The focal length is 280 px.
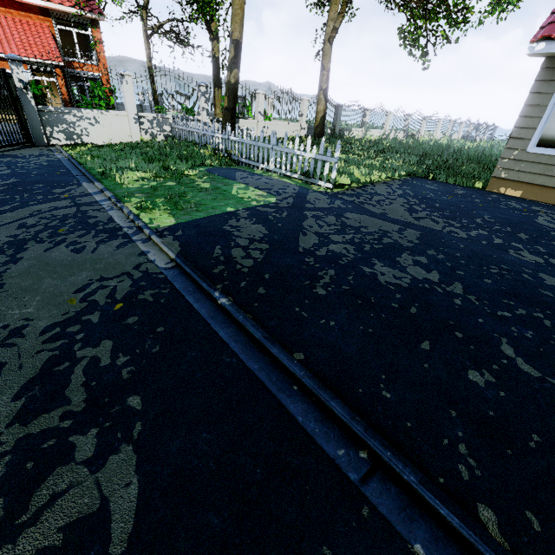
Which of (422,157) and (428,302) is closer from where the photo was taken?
(428,302)

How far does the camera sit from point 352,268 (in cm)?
346

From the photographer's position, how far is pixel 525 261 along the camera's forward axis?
3.99m

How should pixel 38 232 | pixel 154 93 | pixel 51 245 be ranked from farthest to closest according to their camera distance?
pixel 154 93 → pixel 38 232 → pixel 51 245

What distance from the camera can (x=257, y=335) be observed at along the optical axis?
7.81ft

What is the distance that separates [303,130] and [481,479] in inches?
745

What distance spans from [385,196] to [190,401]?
629 cm

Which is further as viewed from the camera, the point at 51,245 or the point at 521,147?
the point at 521,147

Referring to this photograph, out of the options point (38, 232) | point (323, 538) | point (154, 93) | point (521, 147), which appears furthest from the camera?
point (154, 93)

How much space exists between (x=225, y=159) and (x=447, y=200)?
694 cm

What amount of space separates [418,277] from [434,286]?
22cm

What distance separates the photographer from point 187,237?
4.07 m

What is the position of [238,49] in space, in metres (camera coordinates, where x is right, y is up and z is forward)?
(-1.65, 9.72, 11.84)

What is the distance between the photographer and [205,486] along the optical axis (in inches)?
56.3

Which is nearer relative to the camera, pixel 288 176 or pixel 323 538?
pixel 323 538

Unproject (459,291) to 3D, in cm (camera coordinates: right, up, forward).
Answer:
(205, -16, 313)

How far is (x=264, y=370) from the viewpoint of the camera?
6.98ft

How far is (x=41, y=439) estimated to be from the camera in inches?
61.5

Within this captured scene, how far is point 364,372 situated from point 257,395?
2.76 feet

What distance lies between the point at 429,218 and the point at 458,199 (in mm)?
1943

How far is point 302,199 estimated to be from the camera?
592cm

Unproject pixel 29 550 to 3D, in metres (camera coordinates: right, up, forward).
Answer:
(-1.06, -1.16, 1.18)

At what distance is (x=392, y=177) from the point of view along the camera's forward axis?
339 inches
